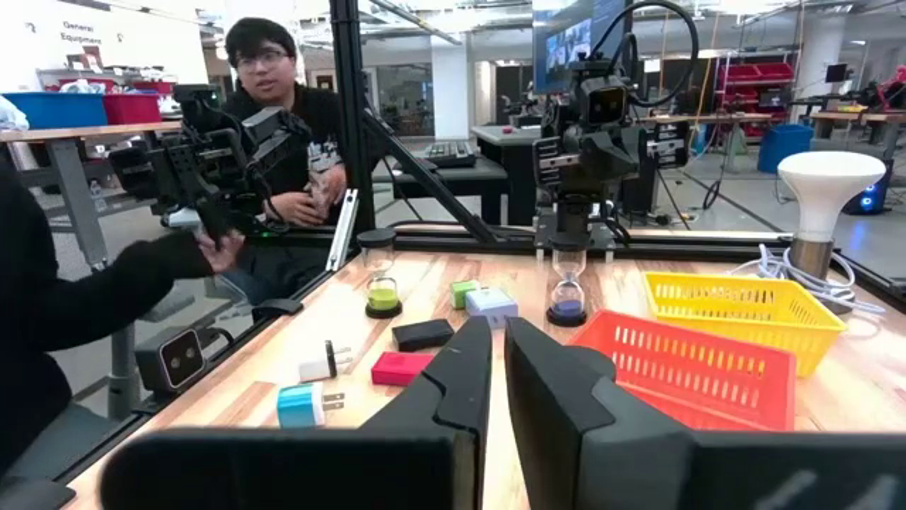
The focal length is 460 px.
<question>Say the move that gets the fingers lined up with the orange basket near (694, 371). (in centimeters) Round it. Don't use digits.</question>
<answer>twenty centimetres right, eighteen centimetres down</answer>
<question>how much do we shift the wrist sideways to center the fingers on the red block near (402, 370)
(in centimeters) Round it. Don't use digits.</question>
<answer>six centimetres left</answer>
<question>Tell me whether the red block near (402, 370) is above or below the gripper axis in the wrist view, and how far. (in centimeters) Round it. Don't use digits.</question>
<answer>nineteen centimetres down</answer>
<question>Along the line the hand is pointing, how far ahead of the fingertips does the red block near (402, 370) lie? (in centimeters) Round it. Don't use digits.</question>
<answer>twenty-six centimetres</answer>
